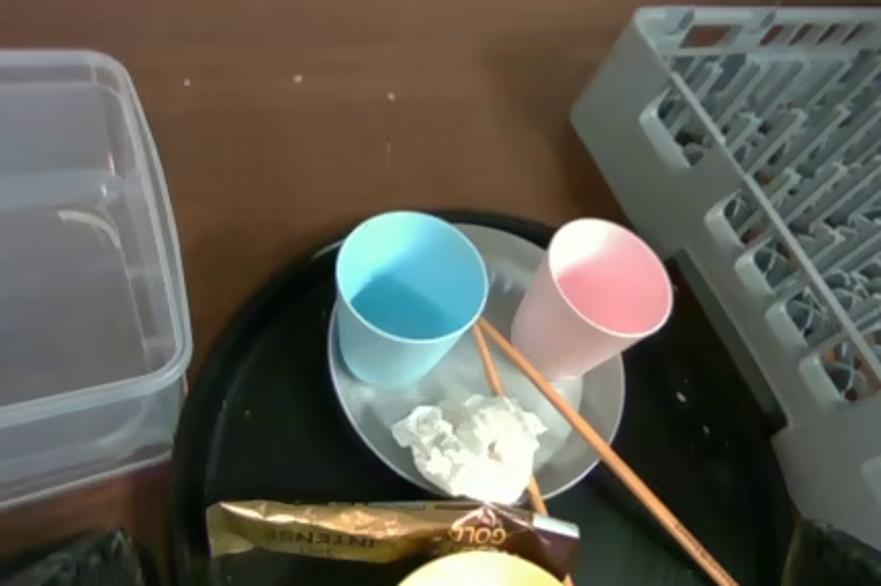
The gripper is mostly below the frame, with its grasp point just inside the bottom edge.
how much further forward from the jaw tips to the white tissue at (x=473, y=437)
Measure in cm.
Roughly 21.2 cm
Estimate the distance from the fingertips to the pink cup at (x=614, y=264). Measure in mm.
Roughly 323 mm
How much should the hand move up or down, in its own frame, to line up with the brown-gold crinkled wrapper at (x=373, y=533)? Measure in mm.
Down by 154 mm
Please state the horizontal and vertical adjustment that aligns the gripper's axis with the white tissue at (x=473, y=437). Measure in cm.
Right by 0.3 cm; down by 13.2 cm
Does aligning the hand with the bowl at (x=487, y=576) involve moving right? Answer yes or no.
Yes
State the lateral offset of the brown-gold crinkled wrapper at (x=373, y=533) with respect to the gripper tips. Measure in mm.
Left by 44 mm
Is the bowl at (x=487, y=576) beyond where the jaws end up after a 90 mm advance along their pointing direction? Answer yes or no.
Yes
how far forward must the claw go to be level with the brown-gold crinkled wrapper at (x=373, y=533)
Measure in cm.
Roughly 16.7 cm
